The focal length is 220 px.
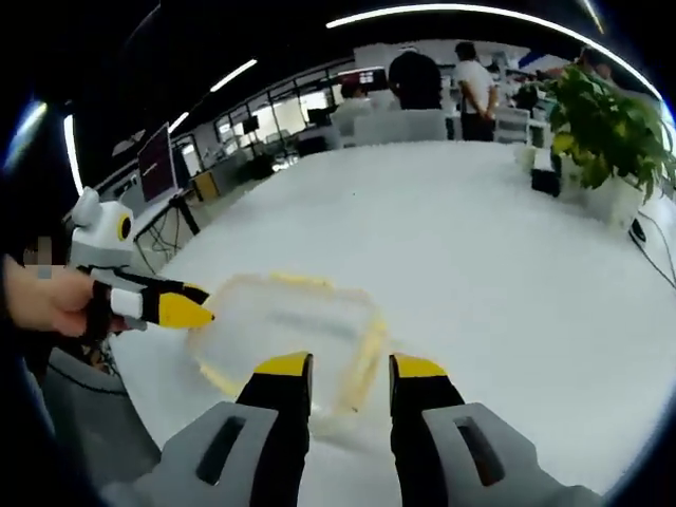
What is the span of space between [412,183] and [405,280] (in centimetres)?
31.4

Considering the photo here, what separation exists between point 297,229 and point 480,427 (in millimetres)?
421

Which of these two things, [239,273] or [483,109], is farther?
[483,109]

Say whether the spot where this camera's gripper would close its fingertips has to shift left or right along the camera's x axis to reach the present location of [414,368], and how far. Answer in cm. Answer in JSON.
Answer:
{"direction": "right", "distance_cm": 2.0}

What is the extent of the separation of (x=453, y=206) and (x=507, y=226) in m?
0.109

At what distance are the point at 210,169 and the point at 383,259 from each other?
498.8 centimetres

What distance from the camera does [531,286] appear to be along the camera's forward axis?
0.638 feet

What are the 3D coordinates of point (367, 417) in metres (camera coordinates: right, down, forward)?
(0.016, 0.131, 0.148)

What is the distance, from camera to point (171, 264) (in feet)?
1.598

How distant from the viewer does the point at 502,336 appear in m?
0.167

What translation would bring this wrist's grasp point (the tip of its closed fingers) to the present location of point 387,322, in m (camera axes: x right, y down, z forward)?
(0.030, 0.012, 0.093)

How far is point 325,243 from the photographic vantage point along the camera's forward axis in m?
0.364

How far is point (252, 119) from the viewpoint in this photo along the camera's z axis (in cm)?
383.2

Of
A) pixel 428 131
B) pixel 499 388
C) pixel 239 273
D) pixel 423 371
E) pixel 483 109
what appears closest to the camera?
pixel 423 371

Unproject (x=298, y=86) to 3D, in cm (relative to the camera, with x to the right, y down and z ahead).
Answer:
(-115.1, -404.7, 406.0)

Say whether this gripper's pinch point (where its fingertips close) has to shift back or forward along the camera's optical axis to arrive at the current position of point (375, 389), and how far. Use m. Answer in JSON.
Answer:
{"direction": "forward", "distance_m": 0.039}

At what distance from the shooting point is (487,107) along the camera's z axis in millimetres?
1566

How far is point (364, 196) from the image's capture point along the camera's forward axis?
474mm

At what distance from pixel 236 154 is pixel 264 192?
14.871ft

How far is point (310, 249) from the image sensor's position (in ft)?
1.180

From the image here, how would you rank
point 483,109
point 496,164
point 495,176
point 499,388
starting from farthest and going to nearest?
point 483,109
point 496,164
point 495,176
point 499,388

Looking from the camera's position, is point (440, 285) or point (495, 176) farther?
point (495, 176)

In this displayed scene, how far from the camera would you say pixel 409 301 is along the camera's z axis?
234 millimetres

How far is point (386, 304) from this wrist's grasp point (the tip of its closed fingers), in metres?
0.115

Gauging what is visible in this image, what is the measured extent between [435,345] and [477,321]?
5.2 centimetres

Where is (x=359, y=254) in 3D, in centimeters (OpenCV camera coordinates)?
(1.8, -0.4, 32.1)

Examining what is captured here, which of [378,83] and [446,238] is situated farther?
[378,83]
